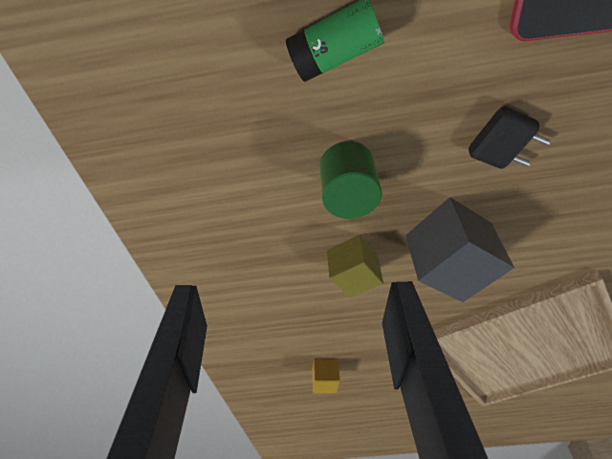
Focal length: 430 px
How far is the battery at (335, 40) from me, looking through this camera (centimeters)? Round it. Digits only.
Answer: 23
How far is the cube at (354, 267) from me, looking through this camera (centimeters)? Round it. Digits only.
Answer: 35
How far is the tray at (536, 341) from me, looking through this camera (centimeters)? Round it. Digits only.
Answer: 48
